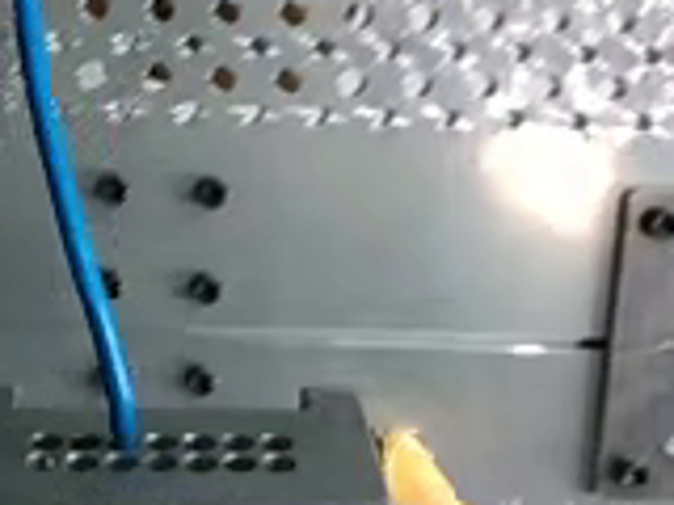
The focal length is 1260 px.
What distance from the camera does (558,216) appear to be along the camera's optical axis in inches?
16.31

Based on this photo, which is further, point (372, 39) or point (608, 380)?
point (608, 380)

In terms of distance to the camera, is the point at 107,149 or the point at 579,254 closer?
the point at 107,149

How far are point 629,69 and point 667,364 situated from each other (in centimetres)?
9.4

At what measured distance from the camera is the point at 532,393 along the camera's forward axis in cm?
42.2

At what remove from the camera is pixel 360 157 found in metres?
0.400

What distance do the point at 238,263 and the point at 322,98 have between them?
0.057 metres

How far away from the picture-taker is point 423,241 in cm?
40.8

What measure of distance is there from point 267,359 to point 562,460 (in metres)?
0.103

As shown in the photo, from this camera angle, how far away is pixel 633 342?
0.420 meters

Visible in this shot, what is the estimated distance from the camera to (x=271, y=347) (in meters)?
0.404

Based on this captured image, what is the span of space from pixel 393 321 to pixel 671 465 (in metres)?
0.101

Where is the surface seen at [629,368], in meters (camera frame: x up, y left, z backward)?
(-0.037, -0.092, -0.422)

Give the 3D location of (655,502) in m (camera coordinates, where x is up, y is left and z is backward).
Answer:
(-0.082, -0.103, -0.434)

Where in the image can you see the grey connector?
(157, 473)

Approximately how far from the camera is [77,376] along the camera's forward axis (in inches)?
15.54

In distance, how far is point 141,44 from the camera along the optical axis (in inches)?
15.09

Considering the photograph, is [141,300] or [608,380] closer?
[141,300]
